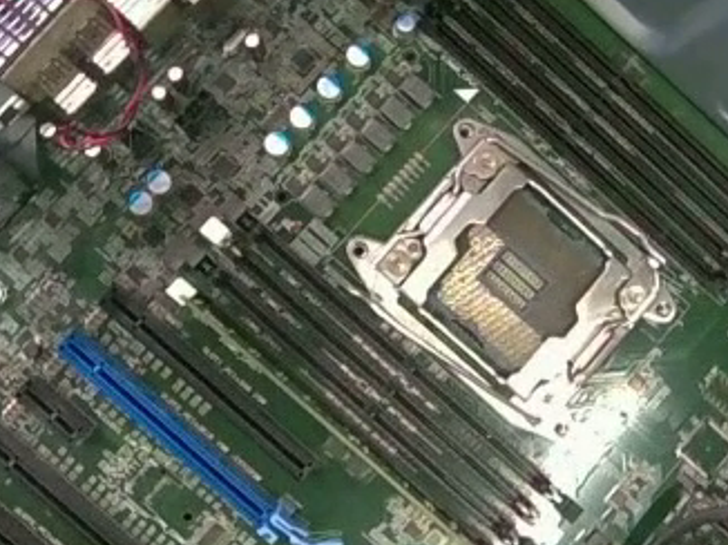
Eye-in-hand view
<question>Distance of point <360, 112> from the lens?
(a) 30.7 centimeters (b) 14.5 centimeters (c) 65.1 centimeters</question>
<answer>a</answer>
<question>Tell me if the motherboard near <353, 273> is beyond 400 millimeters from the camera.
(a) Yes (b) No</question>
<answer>b</answer>
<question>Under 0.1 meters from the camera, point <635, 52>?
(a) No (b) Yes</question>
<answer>a</answer>
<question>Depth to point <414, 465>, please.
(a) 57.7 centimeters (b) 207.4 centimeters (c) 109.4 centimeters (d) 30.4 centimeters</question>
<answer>d</answer>
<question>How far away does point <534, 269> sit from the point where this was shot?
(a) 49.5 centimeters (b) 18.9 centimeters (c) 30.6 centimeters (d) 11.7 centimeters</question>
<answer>c</answer>
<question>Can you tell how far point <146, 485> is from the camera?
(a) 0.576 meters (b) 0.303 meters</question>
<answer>b</answer>
